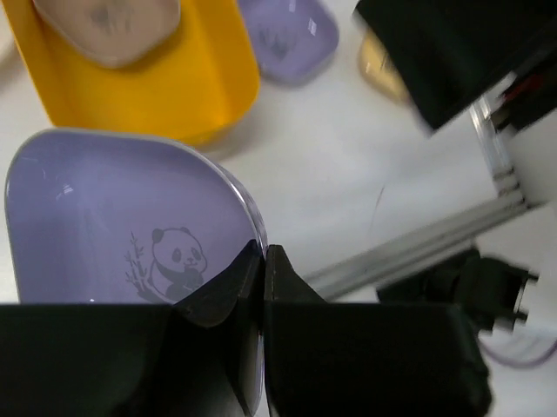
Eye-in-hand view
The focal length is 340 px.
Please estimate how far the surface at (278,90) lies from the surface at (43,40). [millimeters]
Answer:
My estimate is 290 mm.
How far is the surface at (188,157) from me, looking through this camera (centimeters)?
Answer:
Approximately 15.2 cm.
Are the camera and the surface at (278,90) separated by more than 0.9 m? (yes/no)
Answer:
No
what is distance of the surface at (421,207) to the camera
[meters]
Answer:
Somewhere near 0.539 m.
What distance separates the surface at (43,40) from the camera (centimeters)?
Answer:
Roughly 38.8 cm from the viewpoint.
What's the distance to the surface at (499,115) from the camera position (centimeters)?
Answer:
I'd estimate 16.3 cm.
